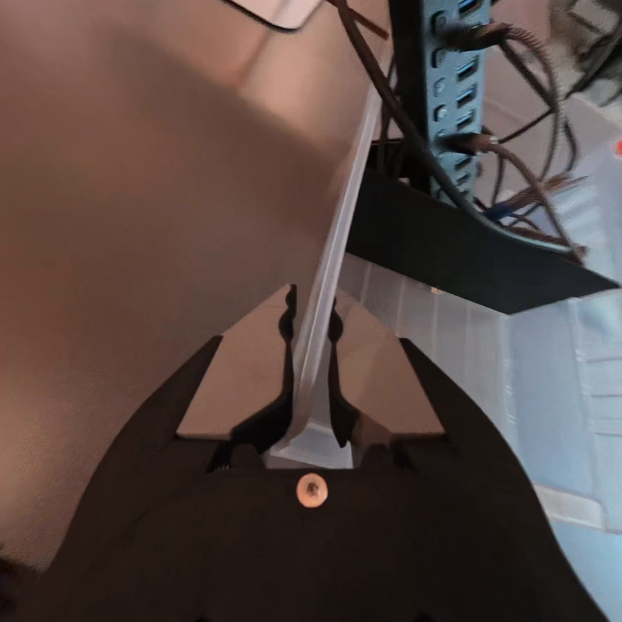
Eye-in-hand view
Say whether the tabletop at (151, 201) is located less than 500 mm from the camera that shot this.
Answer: yes
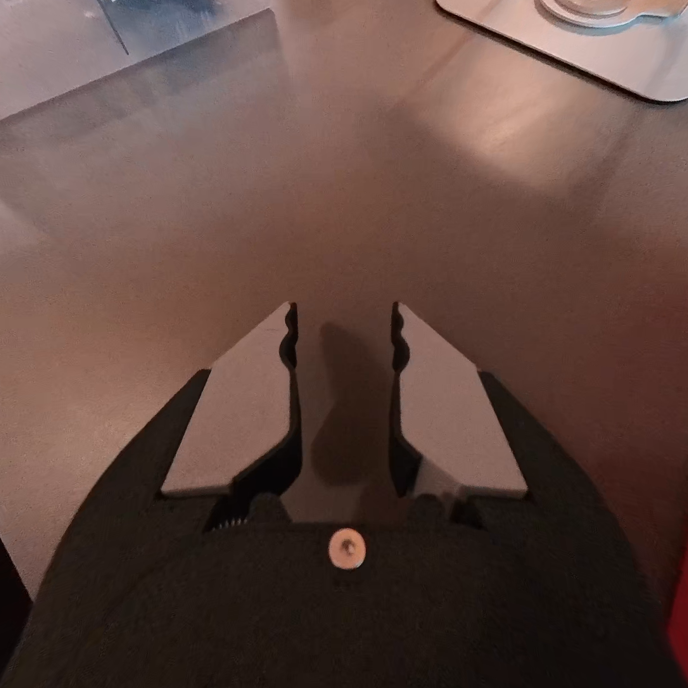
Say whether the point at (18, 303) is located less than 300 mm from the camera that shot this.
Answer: yes
